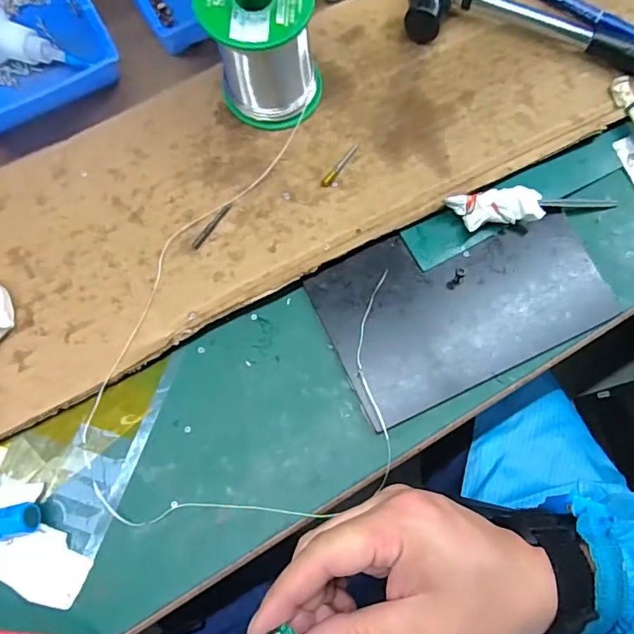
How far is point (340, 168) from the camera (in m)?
0.341
